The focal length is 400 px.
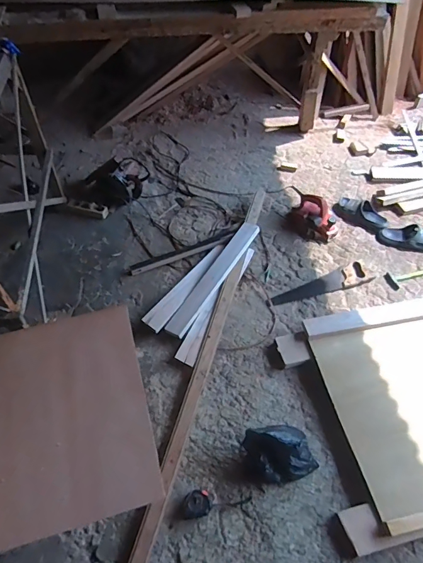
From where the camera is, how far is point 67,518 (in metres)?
0.888

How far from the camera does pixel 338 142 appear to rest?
7.902ft

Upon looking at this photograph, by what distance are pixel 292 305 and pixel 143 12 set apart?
1.537 meters

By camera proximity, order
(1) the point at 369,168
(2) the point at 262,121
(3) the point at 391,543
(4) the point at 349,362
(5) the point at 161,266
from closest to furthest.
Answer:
(3) the point at 391,543, (4) the point at 349,362, (5) the point at 161,266, (1) the point at 369,168, (2) the point at 262,121

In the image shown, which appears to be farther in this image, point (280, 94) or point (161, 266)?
point (280, 94)

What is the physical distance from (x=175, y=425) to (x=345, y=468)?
0.576 metres

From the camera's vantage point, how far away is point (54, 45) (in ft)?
6.018

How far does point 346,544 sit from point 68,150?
7.508 ft

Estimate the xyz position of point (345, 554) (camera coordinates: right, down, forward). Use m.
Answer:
(0.392, 0.797, 1.157)

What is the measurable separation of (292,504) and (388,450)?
35.7cm

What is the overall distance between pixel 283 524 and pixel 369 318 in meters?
0.823

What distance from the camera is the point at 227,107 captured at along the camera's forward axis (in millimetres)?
2587

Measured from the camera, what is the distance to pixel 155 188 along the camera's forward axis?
6.963ft

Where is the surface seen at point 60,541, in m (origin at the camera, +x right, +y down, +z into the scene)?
(-0.440, 0.762, 1.159)

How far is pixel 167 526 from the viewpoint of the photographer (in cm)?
119.7

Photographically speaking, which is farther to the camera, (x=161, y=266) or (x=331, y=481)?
(x=161, y=266)

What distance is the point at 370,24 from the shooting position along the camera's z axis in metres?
1.991

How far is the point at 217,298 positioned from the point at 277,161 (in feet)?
3.551

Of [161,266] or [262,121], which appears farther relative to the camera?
[262,121]

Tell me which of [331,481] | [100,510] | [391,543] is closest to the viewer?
[100,510]

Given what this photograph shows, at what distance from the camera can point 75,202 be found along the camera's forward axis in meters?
1.995

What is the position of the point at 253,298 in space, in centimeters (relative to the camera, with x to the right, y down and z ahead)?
(18.5, 7.5, 172.9)

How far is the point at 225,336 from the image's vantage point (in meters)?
1.593
